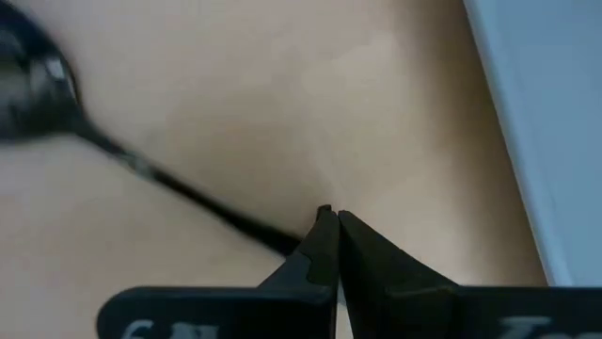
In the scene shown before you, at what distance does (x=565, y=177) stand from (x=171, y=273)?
16.0cm

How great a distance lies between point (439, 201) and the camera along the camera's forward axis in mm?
115

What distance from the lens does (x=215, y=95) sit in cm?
9.4

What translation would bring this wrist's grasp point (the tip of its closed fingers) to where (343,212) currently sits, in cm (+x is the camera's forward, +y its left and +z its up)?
(-0.5, -0.4, 0.5)

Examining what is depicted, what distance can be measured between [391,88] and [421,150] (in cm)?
2.5

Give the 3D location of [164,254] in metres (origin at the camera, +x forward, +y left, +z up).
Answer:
(0.095, 0.044, -0.026)

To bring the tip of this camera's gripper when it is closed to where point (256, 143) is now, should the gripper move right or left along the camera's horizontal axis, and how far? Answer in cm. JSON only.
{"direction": "left", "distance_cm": 2.5}

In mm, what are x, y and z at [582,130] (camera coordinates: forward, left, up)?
(128, -118, 18)

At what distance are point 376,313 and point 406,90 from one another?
0.075 metres

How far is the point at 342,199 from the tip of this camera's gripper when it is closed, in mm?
12

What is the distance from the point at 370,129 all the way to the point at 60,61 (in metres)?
0.093

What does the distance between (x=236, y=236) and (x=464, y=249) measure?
0.089 metres

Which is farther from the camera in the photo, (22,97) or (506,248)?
(506,248)

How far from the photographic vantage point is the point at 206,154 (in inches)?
3.74

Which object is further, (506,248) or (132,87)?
(506,248)

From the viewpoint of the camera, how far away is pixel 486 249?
12.4 cm

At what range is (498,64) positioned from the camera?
0.103 metres

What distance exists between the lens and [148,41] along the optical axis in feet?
0.285

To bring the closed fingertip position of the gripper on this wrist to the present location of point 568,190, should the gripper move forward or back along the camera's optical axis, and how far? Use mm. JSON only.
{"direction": "forward", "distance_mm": 21}

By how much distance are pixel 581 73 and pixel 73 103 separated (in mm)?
184

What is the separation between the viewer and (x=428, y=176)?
0.113m

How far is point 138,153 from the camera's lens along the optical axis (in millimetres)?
90

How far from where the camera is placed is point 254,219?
10.0cm

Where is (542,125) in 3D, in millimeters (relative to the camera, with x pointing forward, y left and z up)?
(120, -95, 19)

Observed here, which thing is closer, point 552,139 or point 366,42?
point 366,42
